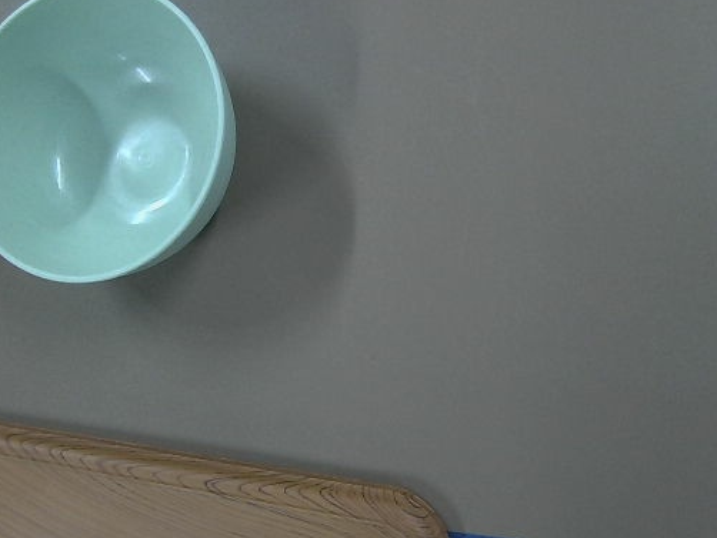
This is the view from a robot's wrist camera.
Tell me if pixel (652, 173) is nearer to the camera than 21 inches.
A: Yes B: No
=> A: Yes
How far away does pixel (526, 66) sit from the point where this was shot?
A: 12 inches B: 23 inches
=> A: 12 inches
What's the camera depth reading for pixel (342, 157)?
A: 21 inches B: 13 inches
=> B: 13 inches
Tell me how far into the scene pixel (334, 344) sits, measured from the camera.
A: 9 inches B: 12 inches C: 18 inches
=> B: 12 inches
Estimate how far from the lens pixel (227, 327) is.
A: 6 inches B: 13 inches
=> B: 13 inches
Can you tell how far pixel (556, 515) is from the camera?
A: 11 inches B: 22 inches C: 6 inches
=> A: 11 inches
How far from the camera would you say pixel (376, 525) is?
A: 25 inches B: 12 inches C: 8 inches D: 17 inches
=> B: 12 inches
